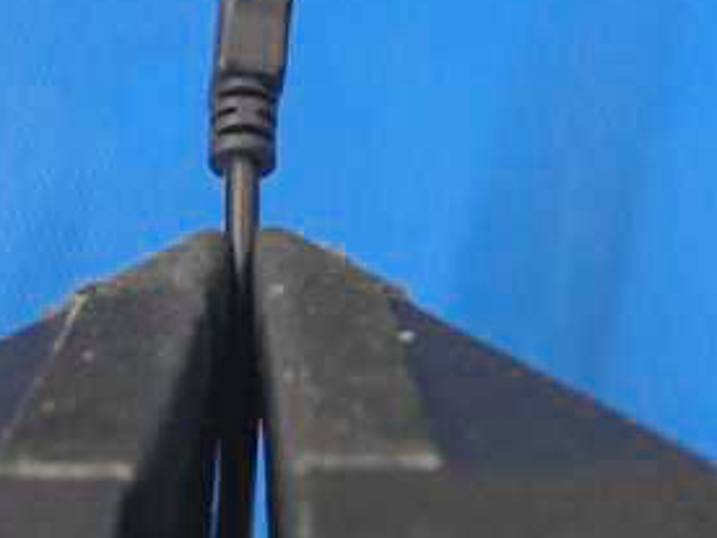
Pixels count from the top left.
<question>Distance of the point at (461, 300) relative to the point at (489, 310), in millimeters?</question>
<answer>approx. 4 millimeters</answer>
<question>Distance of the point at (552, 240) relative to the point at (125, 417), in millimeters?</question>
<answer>approx. 148 millimeters</answer>
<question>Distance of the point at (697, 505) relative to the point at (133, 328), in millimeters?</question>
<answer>approx. 48 millimeters</answer>
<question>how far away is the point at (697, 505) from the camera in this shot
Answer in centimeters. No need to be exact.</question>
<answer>approx. 8 centimeters</answer>
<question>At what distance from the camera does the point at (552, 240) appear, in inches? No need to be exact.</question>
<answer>approx. 9 inches</answer>
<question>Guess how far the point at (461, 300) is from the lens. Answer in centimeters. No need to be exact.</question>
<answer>approx. 23 centimeters</answer>
